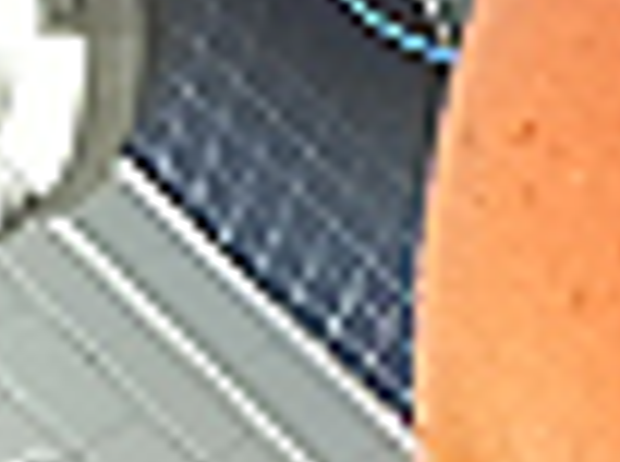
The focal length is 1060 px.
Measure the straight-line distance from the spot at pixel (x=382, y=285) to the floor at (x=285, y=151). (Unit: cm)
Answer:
Estimated: 15.2 cm.
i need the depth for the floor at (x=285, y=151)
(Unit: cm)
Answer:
About 101.6 cm from the camera.
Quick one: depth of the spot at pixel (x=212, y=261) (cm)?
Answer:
116.9 cm, roughly.
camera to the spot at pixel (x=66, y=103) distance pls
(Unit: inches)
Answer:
Around 22.0 in.
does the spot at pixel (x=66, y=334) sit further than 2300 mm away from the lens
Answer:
No.
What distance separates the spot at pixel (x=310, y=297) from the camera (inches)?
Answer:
42.7 in.
